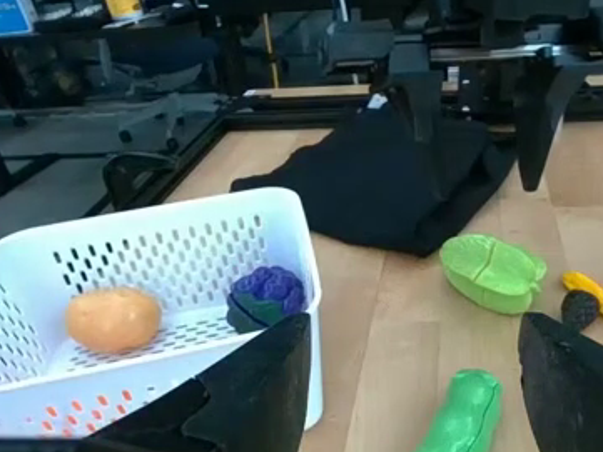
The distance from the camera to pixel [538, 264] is 34.0 cm.
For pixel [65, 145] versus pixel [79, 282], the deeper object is pixel [65, 145].
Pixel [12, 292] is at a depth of 35.7 cm.
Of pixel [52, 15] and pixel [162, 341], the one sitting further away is pixel [52, 15].
